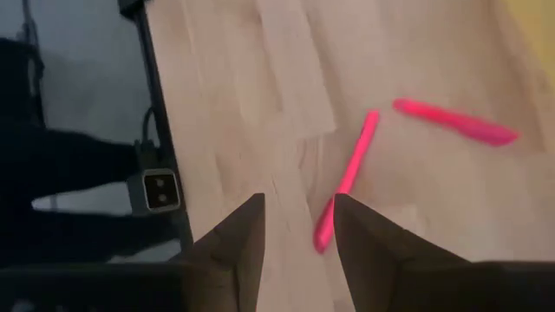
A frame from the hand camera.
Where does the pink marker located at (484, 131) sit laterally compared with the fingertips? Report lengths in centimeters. For the pink marker located at (484, 131): 14.7 cm to the right.
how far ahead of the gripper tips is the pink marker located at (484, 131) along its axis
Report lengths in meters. 0.108 m.
